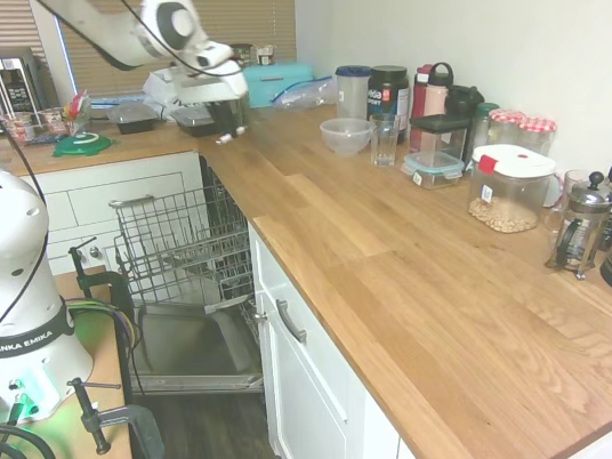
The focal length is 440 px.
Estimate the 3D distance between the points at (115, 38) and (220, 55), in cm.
19.8
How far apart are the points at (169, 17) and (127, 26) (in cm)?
8.3
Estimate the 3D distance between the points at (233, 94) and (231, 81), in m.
0.029
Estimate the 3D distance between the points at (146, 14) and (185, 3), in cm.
10.9
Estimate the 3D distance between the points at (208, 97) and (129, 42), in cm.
20.8
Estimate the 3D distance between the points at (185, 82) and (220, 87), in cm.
11.3
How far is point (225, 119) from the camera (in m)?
1.046
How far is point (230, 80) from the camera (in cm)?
94.3
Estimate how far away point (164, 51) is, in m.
0.855
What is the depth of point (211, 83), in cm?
98.2
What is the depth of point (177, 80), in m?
1.033
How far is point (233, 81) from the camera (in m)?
0.949
